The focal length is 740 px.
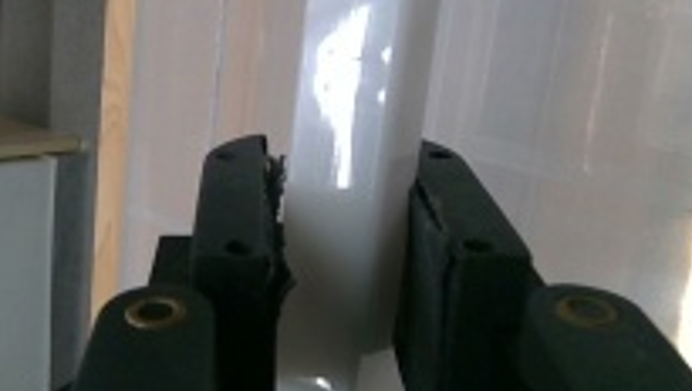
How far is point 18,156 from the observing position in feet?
4.630

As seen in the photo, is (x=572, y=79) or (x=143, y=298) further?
(x=572, y=79)

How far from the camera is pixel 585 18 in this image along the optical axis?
282 mm

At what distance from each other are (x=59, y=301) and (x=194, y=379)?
1.621 meters

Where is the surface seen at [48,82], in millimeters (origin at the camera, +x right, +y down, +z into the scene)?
(-674, -256, 1579)

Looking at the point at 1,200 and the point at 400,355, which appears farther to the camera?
the point at 1,200

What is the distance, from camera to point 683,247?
27.4 cm

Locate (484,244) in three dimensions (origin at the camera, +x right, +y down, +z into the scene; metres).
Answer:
(0.015, 0.005, 0.084)

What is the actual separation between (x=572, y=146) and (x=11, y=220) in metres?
1.368

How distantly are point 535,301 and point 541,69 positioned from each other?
23.1 centimetres

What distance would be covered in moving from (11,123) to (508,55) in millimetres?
1604

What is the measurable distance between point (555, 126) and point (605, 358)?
23.5 cm

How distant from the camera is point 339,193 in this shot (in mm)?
95

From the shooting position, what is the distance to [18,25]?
1.627 m

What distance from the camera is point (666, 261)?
0.279m

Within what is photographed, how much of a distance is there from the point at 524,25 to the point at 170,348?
256 mm

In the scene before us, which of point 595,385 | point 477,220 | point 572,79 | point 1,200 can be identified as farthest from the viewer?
point 1,200

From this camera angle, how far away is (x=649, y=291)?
0.284 meters

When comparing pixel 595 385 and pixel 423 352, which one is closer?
pixel 595 385

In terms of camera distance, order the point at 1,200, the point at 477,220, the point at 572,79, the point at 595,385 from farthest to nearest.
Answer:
the point at 1,200, the point at 572,79, the point at 477,220, the point at 595,385

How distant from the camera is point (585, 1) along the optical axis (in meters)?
0.281

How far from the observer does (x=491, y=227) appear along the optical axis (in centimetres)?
8.7

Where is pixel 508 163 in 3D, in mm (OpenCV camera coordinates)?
(65, -14, 310)
